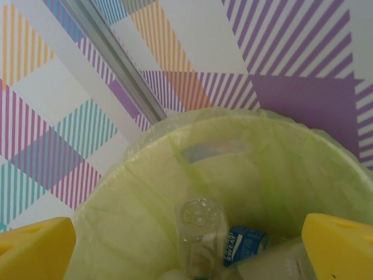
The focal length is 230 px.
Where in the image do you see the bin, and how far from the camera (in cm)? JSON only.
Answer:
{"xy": [134, 192], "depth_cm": 29.1}

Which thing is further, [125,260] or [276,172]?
[125,260]

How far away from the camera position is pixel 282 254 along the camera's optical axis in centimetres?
22.9

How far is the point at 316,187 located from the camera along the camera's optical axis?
0.195 meters

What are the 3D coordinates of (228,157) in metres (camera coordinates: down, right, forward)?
(0.021, 0.055, 0.278)

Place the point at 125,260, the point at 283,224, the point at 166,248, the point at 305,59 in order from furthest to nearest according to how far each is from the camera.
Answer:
the point at 166,248, the point at 283,224, the point at 125,260, the point at 305,59

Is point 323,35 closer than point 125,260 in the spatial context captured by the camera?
Yes

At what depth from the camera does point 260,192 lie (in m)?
0.291

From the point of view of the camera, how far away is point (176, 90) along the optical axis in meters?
0.363

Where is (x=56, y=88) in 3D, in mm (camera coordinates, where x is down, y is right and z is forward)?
(-91, -222, 397)

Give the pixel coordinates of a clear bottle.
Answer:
(201, 230)

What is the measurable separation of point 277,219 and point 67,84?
15.82 inches

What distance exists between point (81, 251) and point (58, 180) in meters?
0.250

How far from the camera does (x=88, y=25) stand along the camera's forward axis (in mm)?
374

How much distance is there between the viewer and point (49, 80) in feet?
1.271

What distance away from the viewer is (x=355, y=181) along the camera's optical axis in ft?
0.459

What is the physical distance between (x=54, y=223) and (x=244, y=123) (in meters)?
0.183

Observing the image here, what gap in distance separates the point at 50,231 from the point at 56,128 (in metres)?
0.385

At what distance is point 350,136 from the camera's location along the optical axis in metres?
0.172
